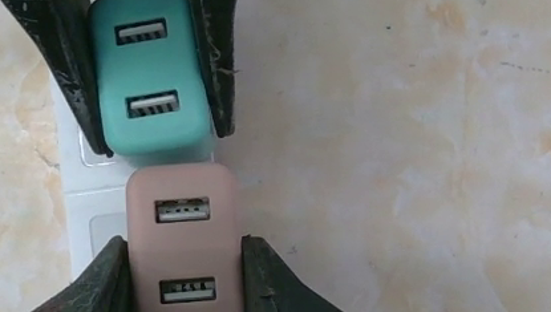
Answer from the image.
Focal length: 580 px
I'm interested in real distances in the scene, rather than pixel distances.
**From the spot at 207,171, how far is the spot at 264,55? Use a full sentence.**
Going straight from the spot at 207,171 to the spot at 264,55 covers 0.097 m.

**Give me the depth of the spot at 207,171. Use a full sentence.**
Measured from the camera, the spot at 207,171 is 0.129 m away.

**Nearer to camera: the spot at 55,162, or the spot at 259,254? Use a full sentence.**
When the spot at 55,162 and the spot at 259,254 are compared by distance to the camera, the closer is the spot at 259,254.

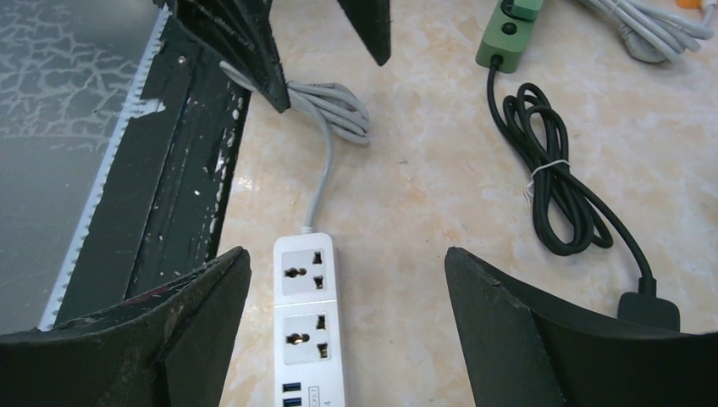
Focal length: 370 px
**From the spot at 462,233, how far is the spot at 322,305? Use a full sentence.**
Going straight from the spot at 462,233 to the spot at 322,305 covers 0.139 m.

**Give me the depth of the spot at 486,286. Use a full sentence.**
Measured from the camera, the spot at 486,286 is 0.105 m away.

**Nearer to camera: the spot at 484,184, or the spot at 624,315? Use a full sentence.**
When the spot at 484,184 and the spot at 624,315 are compared by distance to the camera, the closer is the spot at 624,315.

